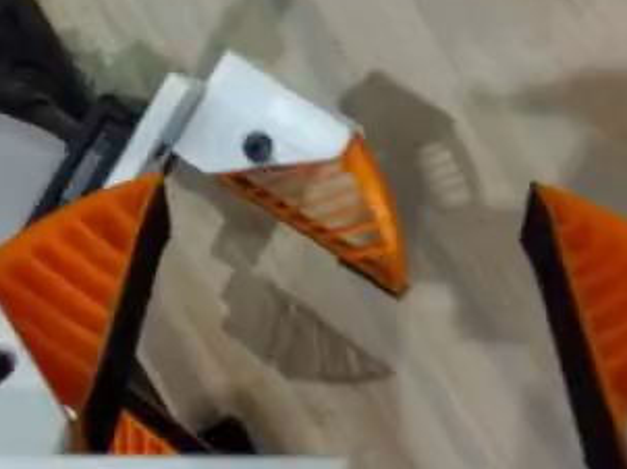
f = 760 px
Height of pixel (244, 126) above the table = 17 cm
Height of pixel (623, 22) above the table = 0 cm
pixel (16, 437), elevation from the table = 34 cm
